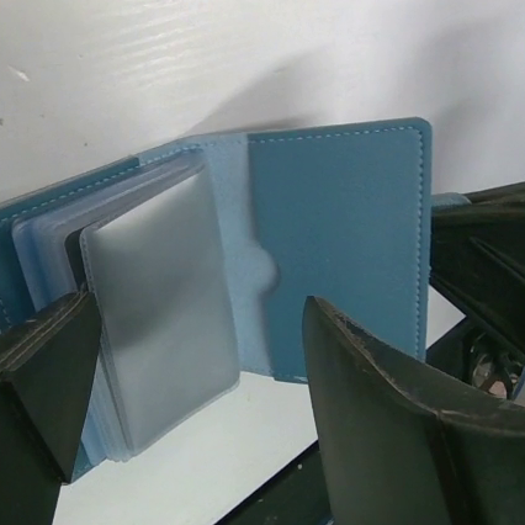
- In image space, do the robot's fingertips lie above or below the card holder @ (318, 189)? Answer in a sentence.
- In the image, the robot's fingertips are below the card holder @ (318, 189).
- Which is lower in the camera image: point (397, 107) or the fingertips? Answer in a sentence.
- In the camera image, the fingertips appear lower than point (397, 107).
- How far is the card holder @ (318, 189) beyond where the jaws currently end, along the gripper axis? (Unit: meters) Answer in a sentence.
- I'd say 0.04m.
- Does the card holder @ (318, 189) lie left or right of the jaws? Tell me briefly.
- Confirmed: right.
